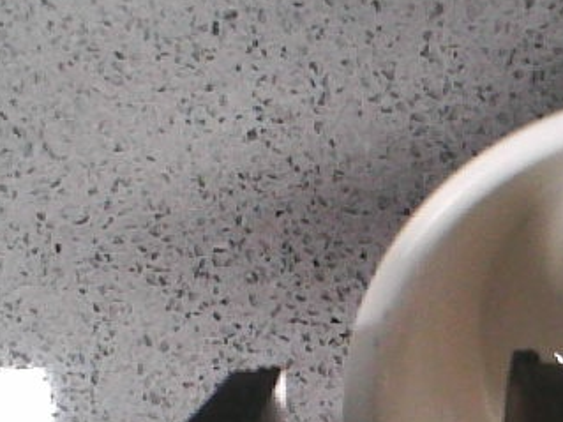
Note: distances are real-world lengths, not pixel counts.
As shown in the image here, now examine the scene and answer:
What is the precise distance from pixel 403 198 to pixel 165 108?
0.220 feet

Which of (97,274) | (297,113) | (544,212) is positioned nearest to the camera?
(544,212)

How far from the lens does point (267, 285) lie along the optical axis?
22.2 centimetres

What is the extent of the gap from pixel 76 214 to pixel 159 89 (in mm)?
41

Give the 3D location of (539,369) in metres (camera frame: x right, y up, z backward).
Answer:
(0.034, -0.021, -0.111)

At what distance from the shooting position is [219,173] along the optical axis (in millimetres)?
225

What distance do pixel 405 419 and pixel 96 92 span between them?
13.4 centimetres

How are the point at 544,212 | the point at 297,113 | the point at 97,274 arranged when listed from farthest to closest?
1. the point at 97,274
2. the point at 297,113
3. the point at 544,212

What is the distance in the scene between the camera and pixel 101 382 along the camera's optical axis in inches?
9.40

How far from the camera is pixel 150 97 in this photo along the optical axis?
23.1cm

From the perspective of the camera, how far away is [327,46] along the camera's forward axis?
0.701ft

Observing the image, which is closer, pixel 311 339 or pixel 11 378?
pixel 311 339

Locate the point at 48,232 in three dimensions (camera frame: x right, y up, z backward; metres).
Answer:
(-0.062, -0.006, -0.243)

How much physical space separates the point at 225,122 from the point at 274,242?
0.033 meters

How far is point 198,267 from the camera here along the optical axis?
228 millimetres

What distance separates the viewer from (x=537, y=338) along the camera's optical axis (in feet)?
0.634

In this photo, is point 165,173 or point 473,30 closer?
point 473,30

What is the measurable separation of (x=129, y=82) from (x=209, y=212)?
4.0cm

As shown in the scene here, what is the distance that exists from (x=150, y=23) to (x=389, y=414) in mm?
136

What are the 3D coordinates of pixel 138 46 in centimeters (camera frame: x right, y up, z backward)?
(-3.7, 4.2, -23.2)

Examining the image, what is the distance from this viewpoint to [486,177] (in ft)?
0.385

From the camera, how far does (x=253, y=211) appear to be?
222 millimetres

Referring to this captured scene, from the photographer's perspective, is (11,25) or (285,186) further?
(11,25)
